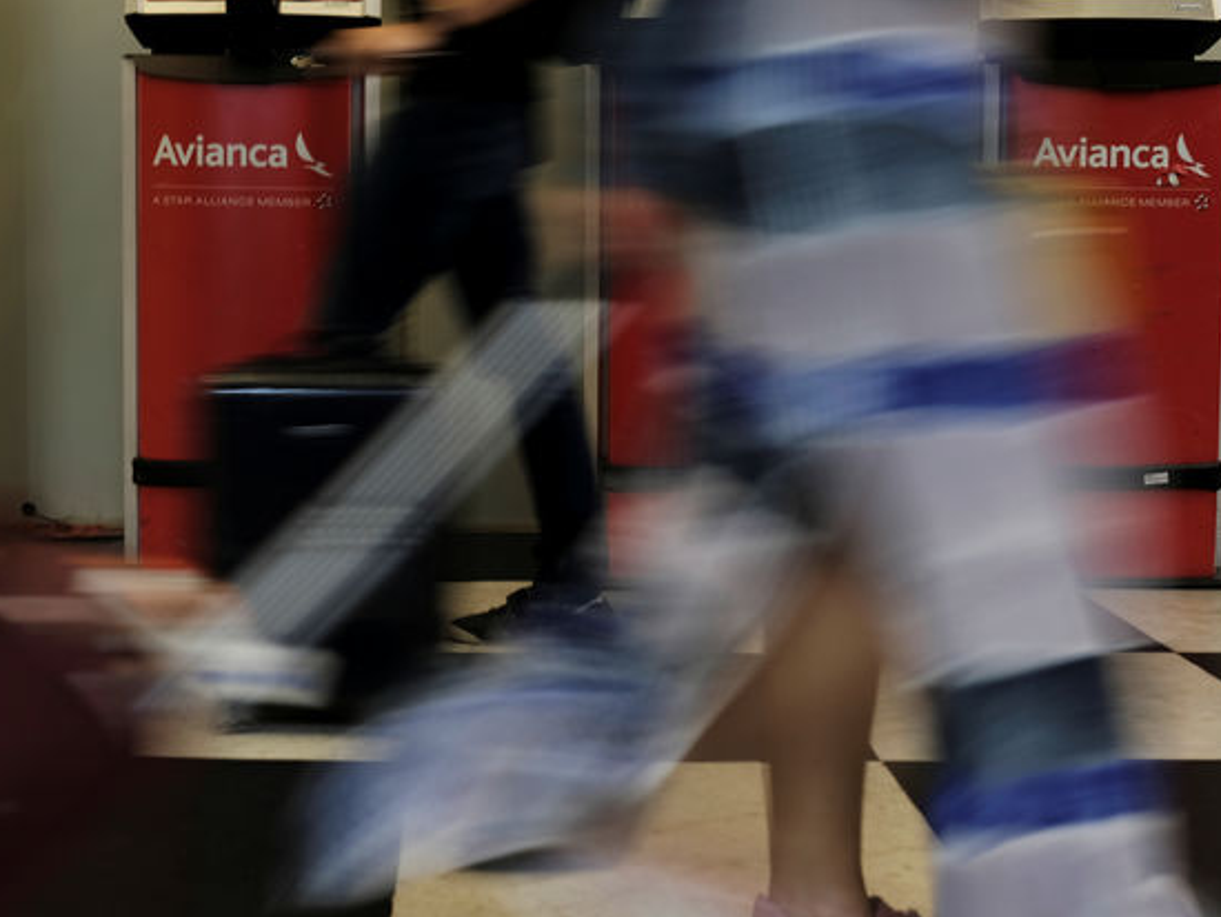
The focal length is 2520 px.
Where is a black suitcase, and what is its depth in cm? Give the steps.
Pixel: (289, 469)
Endpoints: (267, 358), (387, 687)
Size in pixels = √((387 - 267)² + (687 - 358)²) = 350 px
Physical size ≈ 49.6 cm
Distance from the camera = focal length × physical size / size in pixels = 2520 × 49.6 / 350 = 357.1 cm
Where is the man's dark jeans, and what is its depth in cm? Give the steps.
Pixel: (491, 267)
Endpoints: (402, 112), (584, 587)
Size in pixels = √((584 - 402)² + (587 - 112)²) = 509 px
Physical size ≈ 74.0 cm
Distance from the camera = focal length × physical size / size in pixels = 2520 × 74.0 / 509 = 366.4 cm
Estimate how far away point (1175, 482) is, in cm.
493.9
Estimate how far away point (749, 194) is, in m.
2.335
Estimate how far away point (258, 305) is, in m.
4.975
